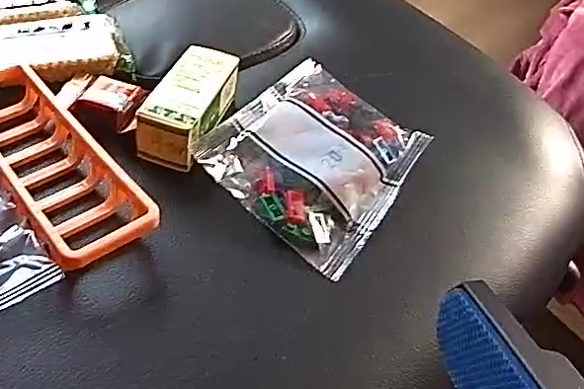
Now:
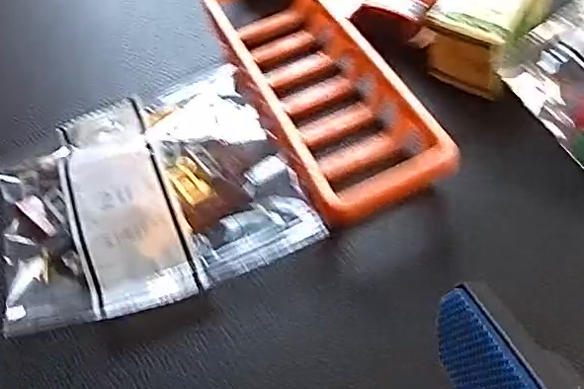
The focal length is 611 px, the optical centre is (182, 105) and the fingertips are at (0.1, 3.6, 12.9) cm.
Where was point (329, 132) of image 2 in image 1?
[59, 201]
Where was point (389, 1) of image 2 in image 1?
[103, 96]
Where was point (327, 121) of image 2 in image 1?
[56, 193]
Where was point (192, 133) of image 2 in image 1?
out of view
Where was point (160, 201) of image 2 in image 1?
out of view
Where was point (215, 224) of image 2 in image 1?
out of view
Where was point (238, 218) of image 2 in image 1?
out of view
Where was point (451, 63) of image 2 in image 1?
[154, 147]
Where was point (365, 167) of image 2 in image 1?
[89, 227]
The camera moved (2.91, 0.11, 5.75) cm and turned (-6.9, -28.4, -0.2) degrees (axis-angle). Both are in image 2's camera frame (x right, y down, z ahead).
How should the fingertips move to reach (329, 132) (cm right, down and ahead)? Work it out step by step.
Match in image 1: (59, 201)
Lens distortion: too large to triangulate
Estimated depth ≈ 22.7 cm
Right of the camera = (x - centre x) · depth / focal length = (329 - 182) · 22.7 / 611 = 5.5 cm
Down from the camera = (y - centre y) · depth / focal length = (132 - 105) · 22.7 / 611 = 1.0 cm
From the fingertips = (right, down, depth) - fingertips = (5.5, 1.0, 22.7) - (0.1, 3.6, 12.9) = (5.4, -2.6, 9.8) cm
Between the fingers? no
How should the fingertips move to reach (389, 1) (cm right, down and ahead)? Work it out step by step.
Match in image 1: (103, 96)
Lens distortion: too large to triangulate
Estimated depth ≈ 25.5 cm
Right of the camera ≈ 9.1 cm
Down from the camera ≈ -4.6 cm
From the fingertips = (right, down, depth) - fingertips = (9.1, -4.6, 25.5) - (0.1, 3.6, 12.9) = (9.0, -8.2, 12.6) cm
Between the fingers? no
